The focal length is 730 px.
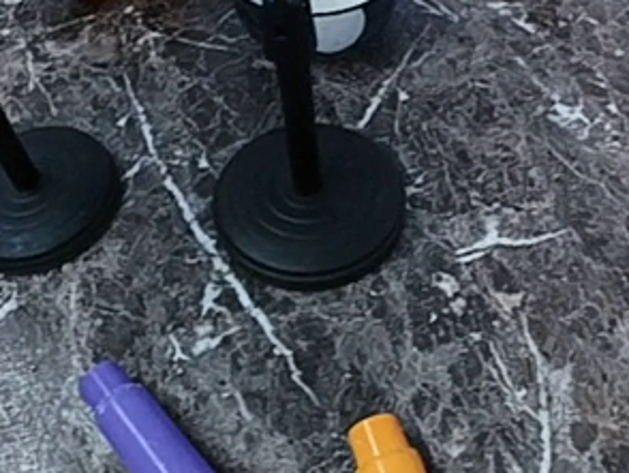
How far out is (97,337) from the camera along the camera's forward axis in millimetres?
390

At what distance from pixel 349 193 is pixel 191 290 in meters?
0.104

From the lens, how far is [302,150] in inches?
14.99

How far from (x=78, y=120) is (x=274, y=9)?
236 millimetres

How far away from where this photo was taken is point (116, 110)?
486 mm

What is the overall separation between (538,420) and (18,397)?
0.276m

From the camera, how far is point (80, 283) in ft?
1.342

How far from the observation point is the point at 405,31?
0.518 m

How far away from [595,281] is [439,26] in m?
0.226

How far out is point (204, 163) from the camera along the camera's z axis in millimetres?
455

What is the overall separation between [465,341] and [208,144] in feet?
0.668

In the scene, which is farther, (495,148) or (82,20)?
(82,20)

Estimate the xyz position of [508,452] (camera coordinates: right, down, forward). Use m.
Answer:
(0.098, 0.106, 0.346)

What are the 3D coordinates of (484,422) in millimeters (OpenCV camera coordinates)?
(87, 92, 356)

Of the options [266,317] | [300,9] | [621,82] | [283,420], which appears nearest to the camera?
[300,9]

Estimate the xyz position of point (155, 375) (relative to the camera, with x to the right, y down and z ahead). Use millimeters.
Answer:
(-84, 73, 375)

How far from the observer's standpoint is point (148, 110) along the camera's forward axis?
0.485m

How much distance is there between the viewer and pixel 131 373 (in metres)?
0.377

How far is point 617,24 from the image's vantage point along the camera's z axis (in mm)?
521

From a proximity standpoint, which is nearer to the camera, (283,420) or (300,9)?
(300,9)

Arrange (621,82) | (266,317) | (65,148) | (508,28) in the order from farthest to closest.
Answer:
(508,28) > (621,82) > (65,148) > (266,317)

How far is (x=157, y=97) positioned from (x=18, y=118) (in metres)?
0.102

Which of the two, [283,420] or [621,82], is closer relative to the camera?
[283,420]
